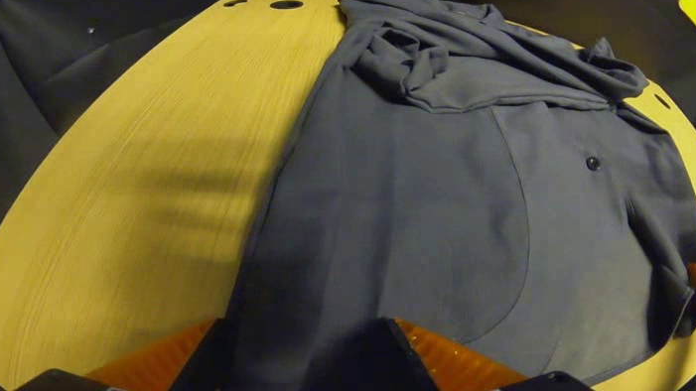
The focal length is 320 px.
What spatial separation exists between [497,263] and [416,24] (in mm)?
305

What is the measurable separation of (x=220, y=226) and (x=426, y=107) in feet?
0.604

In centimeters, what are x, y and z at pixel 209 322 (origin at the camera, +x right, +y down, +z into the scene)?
(-6.2, 6.7, 12.5)

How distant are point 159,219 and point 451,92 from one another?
0.257 m

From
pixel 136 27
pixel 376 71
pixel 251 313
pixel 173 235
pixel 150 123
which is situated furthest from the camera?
pixel 136 27

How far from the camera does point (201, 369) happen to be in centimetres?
9.3

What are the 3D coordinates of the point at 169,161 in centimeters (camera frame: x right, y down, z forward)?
(-12.5, -2.8, 19.8)

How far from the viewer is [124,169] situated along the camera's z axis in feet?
0.617

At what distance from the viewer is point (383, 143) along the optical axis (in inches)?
8.51

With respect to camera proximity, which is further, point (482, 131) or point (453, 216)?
point (482, 131)

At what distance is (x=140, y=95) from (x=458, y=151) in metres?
0.290

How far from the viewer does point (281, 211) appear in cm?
17.4

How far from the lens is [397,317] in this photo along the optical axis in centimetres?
14.7

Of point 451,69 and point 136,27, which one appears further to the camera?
point 136,27

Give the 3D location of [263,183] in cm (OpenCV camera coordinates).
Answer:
(-5.3, -0.9, 19.3)

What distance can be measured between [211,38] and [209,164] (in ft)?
0.845

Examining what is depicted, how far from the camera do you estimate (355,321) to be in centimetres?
14.2

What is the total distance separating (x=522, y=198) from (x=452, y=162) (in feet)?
0.191

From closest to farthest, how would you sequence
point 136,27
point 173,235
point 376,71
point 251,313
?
point 251,313 → point 173,235 → point 376,71 → point 136,27

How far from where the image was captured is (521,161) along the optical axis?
8.62 inches

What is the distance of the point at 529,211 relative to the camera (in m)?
0.190

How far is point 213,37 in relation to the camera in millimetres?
336
